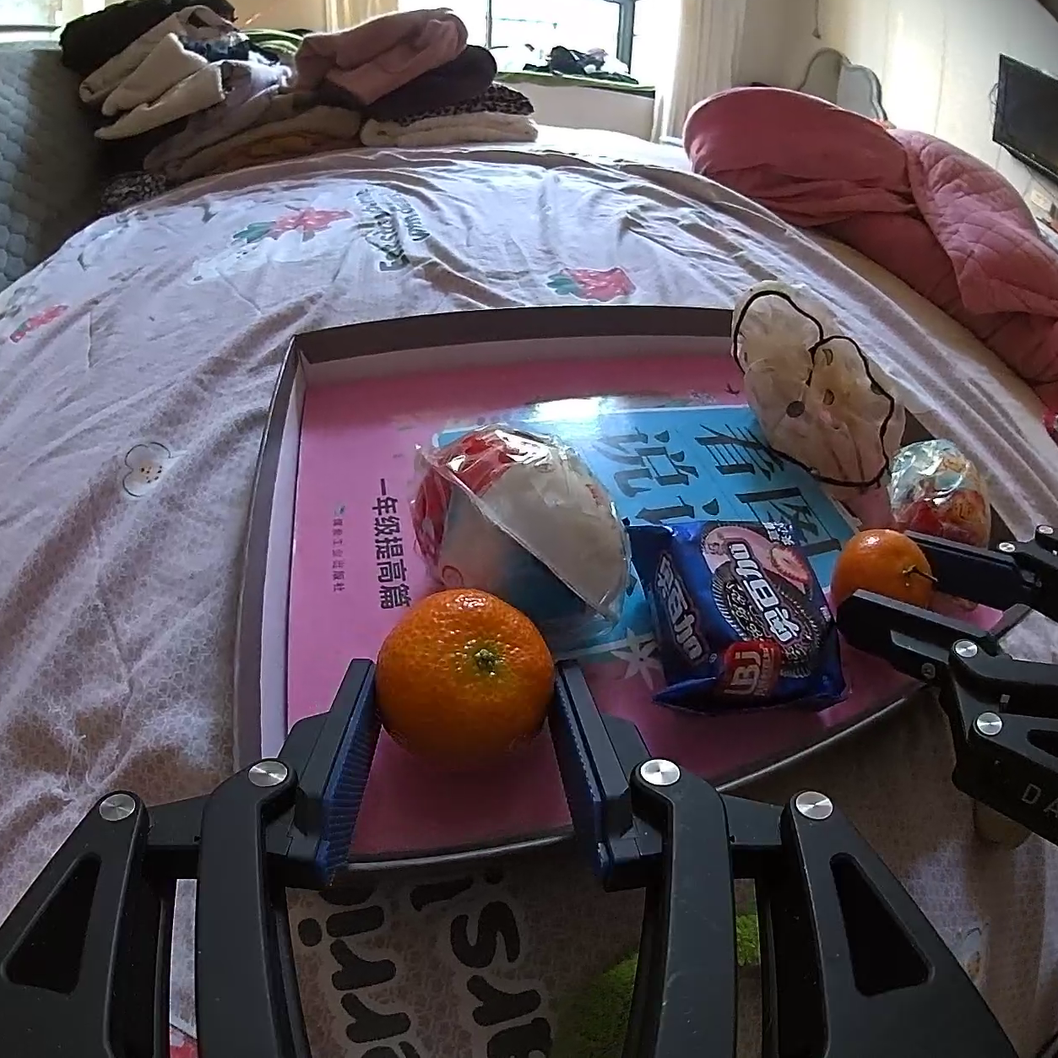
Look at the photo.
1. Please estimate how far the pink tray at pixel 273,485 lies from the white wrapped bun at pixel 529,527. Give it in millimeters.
97 mm
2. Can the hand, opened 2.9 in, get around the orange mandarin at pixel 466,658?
yep
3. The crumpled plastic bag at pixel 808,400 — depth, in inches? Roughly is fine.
8 in
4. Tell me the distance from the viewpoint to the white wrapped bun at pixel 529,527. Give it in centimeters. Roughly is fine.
12 cm
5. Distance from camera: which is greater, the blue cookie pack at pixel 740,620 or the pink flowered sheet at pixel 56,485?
the pink flowered sheet
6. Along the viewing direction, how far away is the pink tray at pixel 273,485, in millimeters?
171 mm
